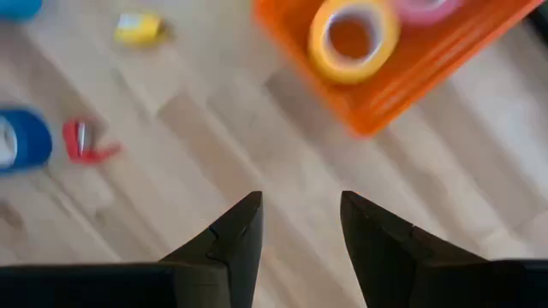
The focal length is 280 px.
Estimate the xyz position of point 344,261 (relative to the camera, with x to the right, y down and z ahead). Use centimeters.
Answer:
(6.0, 10.0, 25.7)

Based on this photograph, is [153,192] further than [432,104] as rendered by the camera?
Yes

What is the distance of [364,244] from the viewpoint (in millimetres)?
83

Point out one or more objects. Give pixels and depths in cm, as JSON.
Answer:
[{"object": "yellow tape", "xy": [354, 36], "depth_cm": 21.6}]

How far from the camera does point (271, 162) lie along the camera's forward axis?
0.249 meters

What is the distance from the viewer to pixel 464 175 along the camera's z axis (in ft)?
0.762

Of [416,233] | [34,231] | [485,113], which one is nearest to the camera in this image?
[416,233]

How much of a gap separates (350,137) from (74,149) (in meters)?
0.249

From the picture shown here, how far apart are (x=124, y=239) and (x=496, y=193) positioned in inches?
13.68

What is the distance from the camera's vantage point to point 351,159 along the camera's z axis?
0.240 metres

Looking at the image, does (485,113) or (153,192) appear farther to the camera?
(153,192)

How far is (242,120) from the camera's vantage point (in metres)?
0.245

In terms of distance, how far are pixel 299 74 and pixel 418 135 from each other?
0.368 feet

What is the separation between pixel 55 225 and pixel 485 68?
0.426 metres

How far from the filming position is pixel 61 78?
0.841 feet

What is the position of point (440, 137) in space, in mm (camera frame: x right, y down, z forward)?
(133, -14, 229)

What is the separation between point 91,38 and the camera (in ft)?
0.809

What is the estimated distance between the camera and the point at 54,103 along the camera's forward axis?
0.858ft
